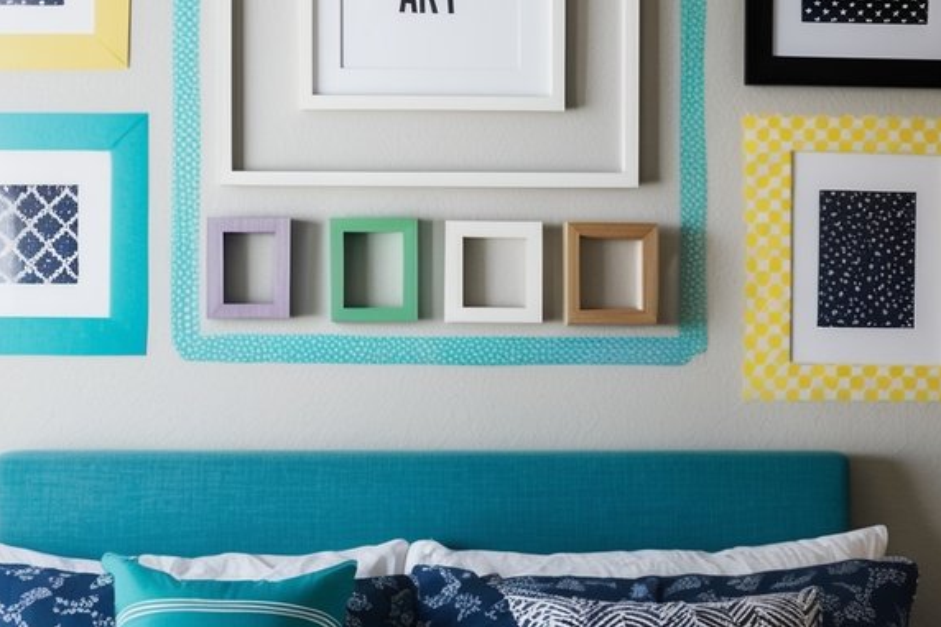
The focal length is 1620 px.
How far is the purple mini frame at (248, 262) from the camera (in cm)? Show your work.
Edge pixels: (248, 216), (248, 320)
Real size ≈ 16.7 cm
Size in the image = 320 - 216 = 104 px
Distance = focal length * real size / size in the image = 1620 * 16.7 / 104 = 260.1 cm
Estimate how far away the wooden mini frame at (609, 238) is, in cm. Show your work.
Edge pixels: (611, 222), (611, 326)
Real size ≈ 16.6 cm
Size in the image = 326 - 222 = 104 px
Distance = focal length * real size / size in the image = 1620 * 16.6 / 104 = 258.6 cm
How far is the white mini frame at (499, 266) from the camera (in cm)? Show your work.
Edge pixels: (493, 221), (493, 323)
Real size ≈ 16.5 cm
Size in the image = 323 - 221 = 102 px
Distance = focal length * real size / size in the image = 1620 * 16.5 / 102 = 262.1 cm
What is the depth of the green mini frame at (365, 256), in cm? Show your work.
Edge pixels: (373, 218), (373, 324)
Real size ≈ 17.0 cm
Size in the image = 324 - 218 = 106 px
Distance = focal length * real size / size in the image = 1620 * 17.0 / 106 = 259.8 cm
